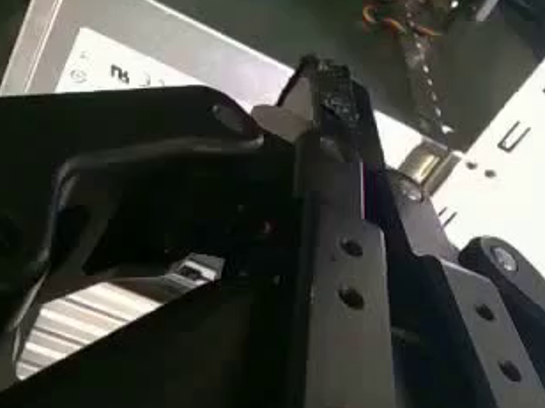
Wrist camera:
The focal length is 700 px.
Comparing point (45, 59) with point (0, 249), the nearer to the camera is point (0, 249).
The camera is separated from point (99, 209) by 9 centimetres.
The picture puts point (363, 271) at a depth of 9 centimetres.
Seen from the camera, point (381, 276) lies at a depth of 9 centimetres.
